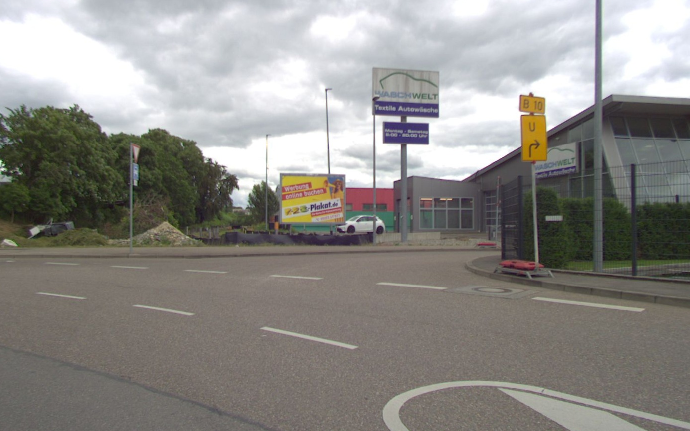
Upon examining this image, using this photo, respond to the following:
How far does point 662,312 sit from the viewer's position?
676 cm

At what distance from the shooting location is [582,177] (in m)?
36.6

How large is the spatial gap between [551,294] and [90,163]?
2331 inches

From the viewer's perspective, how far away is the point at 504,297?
26.8 feet

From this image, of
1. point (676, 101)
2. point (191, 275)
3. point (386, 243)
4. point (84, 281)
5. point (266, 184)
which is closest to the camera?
point (84, 281)

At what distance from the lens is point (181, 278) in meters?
11.8

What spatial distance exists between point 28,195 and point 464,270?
5019 centimetres

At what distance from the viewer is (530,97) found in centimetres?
988

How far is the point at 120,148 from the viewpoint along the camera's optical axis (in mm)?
72670

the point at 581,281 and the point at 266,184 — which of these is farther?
the point at 266,184

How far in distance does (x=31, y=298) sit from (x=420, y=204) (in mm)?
43203

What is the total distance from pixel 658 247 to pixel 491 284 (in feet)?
31.3

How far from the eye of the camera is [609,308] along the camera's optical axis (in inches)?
281

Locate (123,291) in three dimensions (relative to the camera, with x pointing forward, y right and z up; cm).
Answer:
(984, -447, -149)

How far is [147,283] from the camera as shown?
10.8m

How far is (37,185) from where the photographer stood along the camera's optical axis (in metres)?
53.8

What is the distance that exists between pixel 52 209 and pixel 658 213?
5478 cm

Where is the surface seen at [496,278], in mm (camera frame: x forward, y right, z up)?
(10643, 3167, -1294)

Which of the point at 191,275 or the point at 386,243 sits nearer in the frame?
the point at 191,275

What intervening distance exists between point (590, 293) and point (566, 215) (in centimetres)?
269

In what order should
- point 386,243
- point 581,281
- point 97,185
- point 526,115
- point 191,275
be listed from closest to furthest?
point 581,281, point 526,115, point 191,275, point 386,243, point 97,185

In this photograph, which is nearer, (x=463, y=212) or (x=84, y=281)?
(x=84, y=281)

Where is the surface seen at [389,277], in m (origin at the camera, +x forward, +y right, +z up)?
(10.84, 0.96, -1.31)
